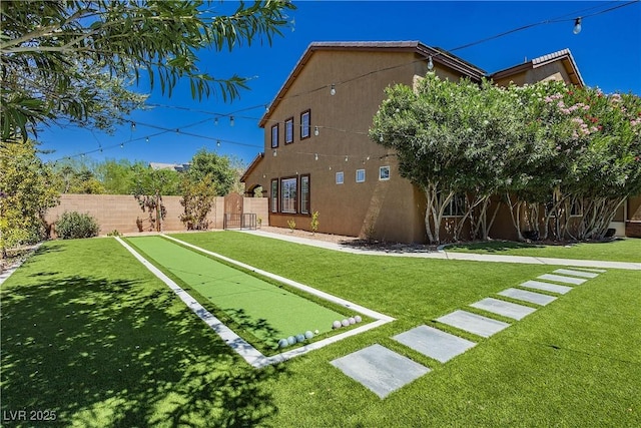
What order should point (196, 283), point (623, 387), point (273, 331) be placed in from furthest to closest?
1. point (196, 283)
2. point (273, 331)
3. point (623, 387)

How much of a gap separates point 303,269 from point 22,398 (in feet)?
17.8

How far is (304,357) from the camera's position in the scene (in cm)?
326

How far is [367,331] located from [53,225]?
15336 mm

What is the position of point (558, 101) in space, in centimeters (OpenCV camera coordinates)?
(803, -378, 1057)

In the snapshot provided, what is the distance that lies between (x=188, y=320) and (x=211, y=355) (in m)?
1.20

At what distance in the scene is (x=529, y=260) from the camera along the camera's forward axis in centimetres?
848

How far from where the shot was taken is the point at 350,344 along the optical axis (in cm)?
352

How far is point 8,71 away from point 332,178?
12.8 meters

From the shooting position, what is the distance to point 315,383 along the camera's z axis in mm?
2787

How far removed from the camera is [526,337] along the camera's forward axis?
11.9ft

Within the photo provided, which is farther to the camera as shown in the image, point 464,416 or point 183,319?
point 183,319

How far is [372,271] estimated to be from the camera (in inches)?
285

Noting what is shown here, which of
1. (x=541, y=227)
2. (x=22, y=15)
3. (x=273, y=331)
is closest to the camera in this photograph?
(x=22, y=15)

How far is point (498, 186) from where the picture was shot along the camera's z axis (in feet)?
33.3

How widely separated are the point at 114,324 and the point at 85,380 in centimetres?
146

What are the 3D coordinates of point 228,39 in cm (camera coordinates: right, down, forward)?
(-66, -125, 225)

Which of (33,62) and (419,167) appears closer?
(33,62)

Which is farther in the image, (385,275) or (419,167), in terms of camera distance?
(419,167)

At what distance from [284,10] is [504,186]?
400 inches

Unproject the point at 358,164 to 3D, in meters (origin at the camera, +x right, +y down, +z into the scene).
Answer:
(1.64, -2.14, 13.65)

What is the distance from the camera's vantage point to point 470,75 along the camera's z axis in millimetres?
12797

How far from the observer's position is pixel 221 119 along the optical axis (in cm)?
1226
